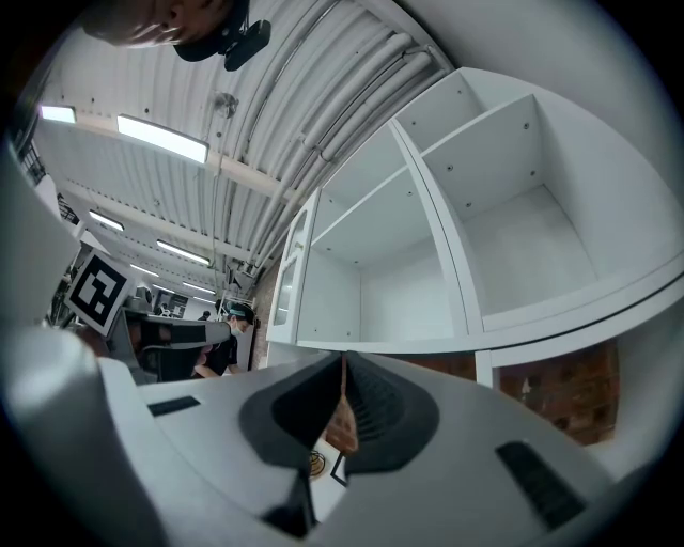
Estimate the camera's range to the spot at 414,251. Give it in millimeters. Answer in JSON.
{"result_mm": 498}

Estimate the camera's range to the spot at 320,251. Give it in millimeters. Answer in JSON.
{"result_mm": 569}

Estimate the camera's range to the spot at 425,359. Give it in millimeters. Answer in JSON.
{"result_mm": 417}

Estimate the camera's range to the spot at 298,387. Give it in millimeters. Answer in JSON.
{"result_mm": 66}

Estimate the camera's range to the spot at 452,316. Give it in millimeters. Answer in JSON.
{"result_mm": 151}

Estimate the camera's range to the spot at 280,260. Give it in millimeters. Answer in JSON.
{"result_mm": 2423}

